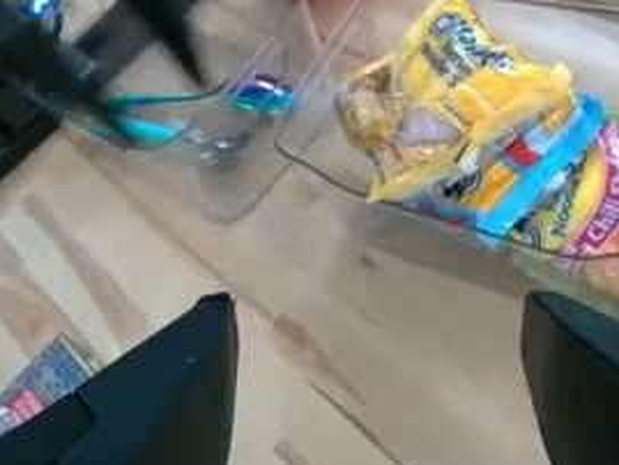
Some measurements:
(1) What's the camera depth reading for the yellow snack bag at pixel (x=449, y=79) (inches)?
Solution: The yellow snack bag at pixel (x=449, y=79) has a depth from the camera of 16.6 in.
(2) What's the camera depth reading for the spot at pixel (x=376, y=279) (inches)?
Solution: The spot at pixel (x=376, y=279) has a depth from the camera of 19.3 in.
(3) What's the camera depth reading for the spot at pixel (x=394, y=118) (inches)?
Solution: The spot at pixel (x=394, y=118) has a depth from the camera of 16.6 in.
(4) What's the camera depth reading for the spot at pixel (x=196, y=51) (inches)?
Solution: The spot at pixel (x=196, y=51) has a depth from the camera of 14.8 in.
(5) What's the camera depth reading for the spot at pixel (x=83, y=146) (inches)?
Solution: The spot at pixel (x=83, y=146) has a depth from the camera of 27.2 in.
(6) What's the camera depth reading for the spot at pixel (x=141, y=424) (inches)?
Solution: The spot at pixel (x=141, y=424) has a depth from the camera of 2.7 in.
